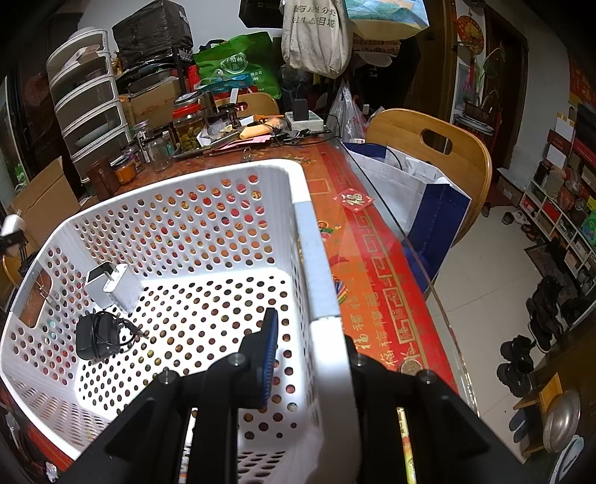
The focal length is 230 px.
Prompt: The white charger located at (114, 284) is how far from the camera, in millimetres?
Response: 198 millimetres.

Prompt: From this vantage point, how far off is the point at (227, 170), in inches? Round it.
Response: 7 inches.

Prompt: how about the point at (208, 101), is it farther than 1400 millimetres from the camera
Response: No.

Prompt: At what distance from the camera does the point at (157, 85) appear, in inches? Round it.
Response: 27 inches.

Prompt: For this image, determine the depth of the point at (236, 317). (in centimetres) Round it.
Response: 21 centimetres.

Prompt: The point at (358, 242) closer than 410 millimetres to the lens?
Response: Yes.

